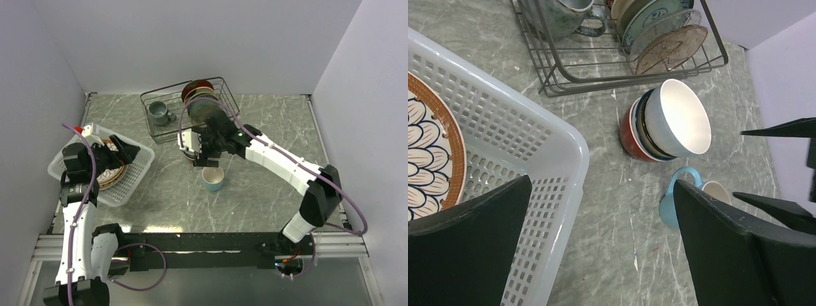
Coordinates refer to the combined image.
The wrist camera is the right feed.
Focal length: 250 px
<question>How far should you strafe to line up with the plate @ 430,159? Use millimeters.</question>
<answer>left by 167 mm</answer>
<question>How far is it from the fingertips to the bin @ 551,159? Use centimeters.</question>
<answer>approx. 16.8 cm</answer>
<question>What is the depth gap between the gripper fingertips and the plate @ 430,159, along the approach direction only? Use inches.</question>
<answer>approx. 2.4 in</answer>
